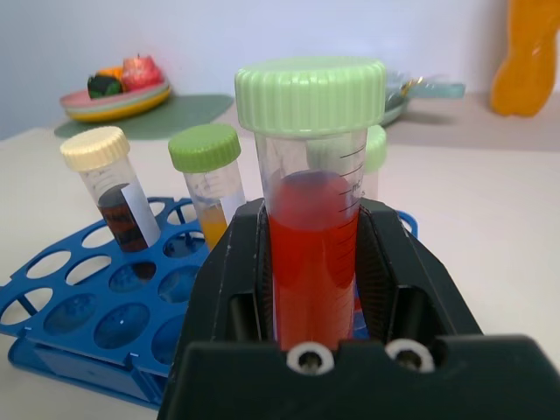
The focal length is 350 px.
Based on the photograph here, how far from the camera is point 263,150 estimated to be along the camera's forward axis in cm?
7.7

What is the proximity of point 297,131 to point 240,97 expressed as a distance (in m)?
0.015

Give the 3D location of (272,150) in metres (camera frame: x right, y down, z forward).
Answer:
(-0.001, -0.013, 0.076)

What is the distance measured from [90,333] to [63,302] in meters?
0.037

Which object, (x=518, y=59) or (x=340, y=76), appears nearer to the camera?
(x=340, y=76)

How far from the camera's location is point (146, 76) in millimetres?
653

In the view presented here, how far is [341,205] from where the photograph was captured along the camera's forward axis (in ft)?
0.262

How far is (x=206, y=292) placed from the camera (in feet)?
0.218

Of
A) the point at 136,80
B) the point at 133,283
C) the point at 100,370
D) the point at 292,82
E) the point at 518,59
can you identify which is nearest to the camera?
the point at 292,82

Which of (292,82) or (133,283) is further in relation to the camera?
(133,283)

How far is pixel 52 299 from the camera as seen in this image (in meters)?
0.187

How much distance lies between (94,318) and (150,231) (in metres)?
0.059

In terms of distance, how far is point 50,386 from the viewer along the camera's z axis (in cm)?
19.3

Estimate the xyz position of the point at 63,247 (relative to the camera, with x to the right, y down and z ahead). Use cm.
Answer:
(-14.3, 2.5, 22.7)

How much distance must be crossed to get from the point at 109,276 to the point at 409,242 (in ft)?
0.579

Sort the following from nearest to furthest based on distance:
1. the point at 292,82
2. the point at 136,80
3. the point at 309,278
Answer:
1. the point at 292,82
2. the point at 309,278
3. the point at 136,80

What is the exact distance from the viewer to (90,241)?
253 mm

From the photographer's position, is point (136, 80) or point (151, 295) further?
point (136, 80)

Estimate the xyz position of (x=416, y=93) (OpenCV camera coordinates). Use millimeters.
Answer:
(158, -134, 398)

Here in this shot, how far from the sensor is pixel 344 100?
0.215 ft

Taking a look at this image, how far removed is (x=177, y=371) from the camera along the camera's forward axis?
0.061 metres

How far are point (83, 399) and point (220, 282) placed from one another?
0.173 meters
